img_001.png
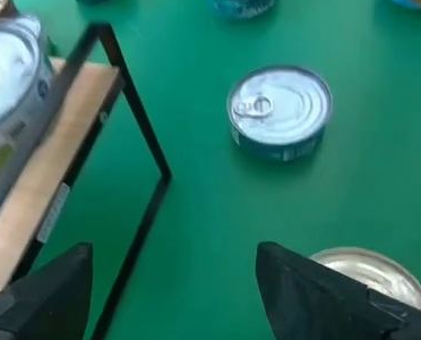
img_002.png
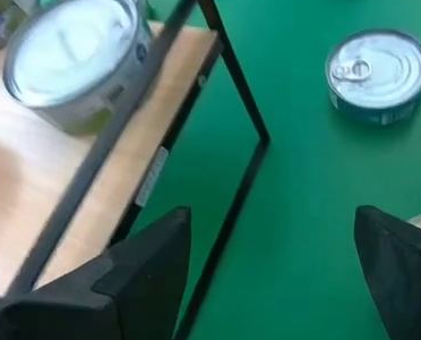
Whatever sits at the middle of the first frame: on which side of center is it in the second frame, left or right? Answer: right
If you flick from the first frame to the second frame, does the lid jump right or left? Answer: right
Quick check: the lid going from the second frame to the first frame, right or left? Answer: left
